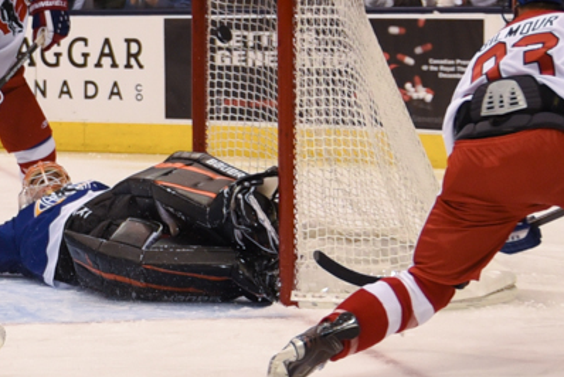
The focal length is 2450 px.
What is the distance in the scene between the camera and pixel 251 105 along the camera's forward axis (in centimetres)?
861

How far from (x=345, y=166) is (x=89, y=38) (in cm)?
768

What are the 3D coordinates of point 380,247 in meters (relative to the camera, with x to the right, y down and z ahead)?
(0.28, 0.17, 7.02)

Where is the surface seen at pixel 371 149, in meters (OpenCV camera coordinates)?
(0.26, -0.11, 6.98)

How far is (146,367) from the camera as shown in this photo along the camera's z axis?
5.60m

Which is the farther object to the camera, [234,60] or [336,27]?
[234,60]

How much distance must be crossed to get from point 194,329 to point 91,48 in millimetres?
8440

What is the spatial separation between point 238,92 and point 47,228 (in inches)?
62.2

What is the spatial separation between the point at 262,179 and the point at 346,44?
459mm

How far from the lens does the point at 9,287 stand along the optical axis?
734 centimetres

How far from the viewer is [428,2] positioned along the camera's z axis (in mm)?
13693

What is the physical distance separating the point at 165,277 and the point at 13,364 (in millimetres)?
1117

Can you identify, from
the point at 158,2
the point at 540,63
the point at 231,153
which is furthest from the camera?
the point at 158,2

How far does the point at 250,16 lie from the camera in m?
8.43

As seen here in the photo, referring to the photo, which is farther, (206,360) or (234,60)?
(234,60)

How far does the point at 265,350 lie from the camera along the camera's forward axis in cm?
590

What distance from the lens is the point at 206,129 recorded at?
811cm

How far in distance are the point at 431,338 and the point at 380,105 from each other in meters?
1.03

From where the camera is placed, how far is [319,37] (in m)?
7.00

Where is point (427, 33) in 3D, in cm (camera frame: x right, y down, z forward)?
(78, -84, 1317)

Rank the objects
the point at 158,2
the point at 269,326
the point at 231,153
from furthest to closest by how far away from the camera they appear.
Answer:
the point at 158,2 → the point at 231,153 → the point at 269,326

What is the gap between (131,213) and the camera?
689 centimetres

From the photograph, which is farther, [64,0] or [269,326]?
[64,0]
